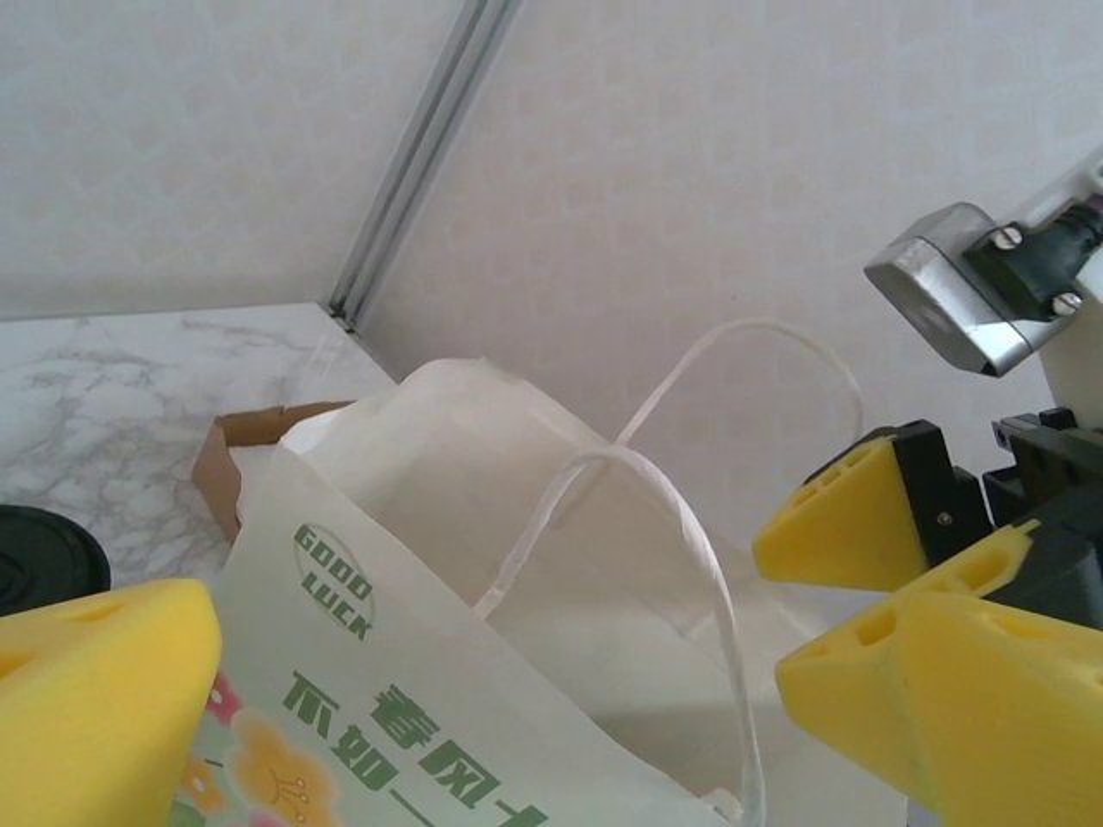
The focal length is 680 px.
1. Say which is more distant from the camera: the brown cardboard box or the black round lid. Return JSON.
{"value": "brown cardboard box"}
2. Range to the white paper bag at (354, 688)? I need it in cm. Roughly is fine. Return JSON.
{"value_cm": 20}
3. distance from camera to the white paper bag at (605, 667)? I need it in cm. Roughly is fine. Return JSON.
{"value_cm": 31}
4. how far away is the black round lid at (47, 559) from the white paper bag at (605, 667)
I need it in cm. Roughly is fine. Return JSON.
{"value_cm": 25}
